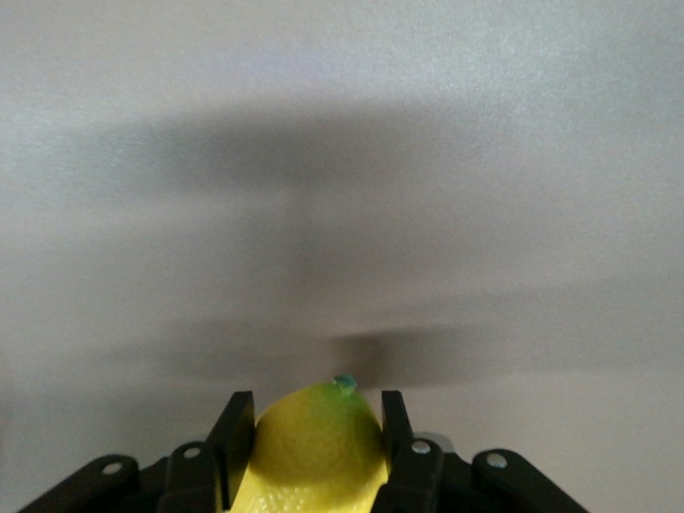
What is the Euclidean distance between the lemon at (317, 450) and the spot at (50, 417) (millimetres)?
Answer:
~173mm
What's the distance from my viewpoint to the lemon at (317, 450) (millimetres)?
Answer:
~128mm
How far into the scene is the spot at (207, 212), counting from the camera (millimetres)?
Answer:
~171mm
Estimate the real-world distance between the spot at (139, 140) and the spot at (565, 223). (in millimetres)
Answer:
~171mm
